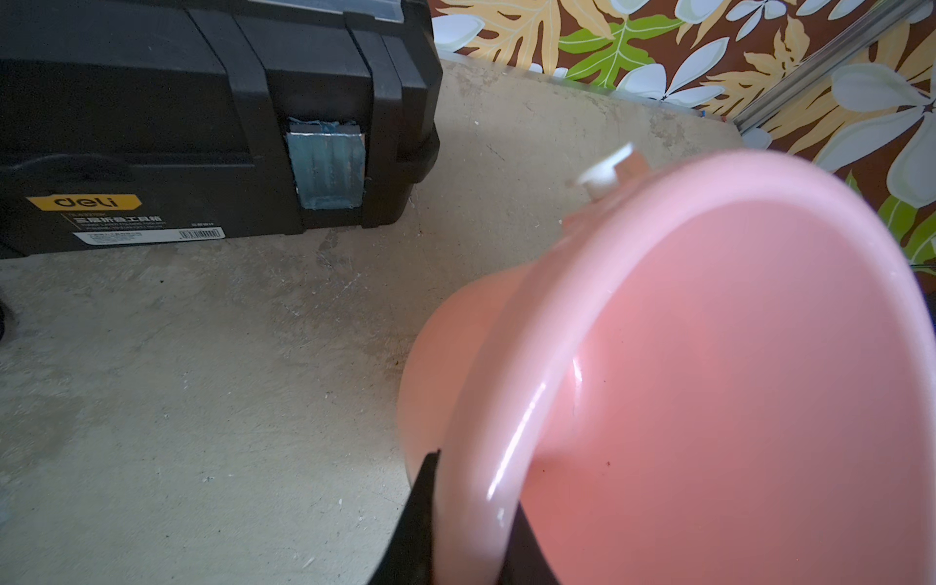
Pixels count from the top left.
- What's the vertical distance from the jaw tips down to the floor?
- 212 mm
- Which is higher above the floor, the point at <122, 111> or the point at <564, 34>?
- the point at <122, 111>
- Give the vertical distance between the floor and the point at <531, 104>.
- 0 mm
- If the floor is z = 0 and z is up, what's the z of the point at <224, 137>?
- 130 mm
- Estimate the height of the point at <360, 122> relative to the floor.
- 141 mm
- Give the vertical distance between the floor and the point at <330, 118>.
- 141 mm
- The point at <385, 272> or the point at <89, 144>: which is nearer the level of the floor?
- the point at <385, 272>
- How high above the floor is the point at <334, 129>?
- 139 mm
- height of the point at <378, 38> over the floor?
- 179 mm
